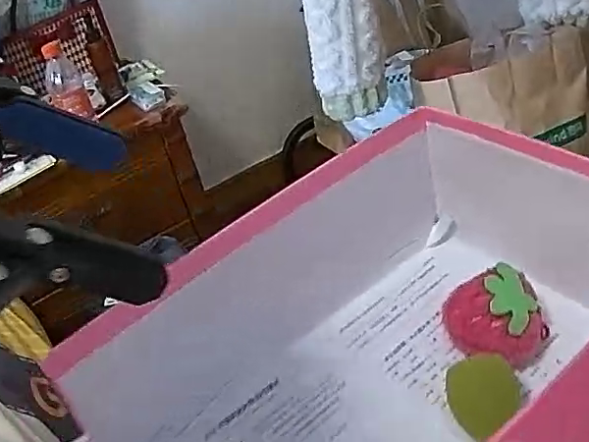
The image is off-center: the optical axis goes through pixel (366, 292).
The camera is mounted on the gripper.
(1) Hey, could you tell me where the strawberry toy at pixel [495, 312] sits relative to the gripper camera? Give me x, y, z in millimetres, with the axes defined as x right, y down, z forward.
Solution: (72, 4, 410)
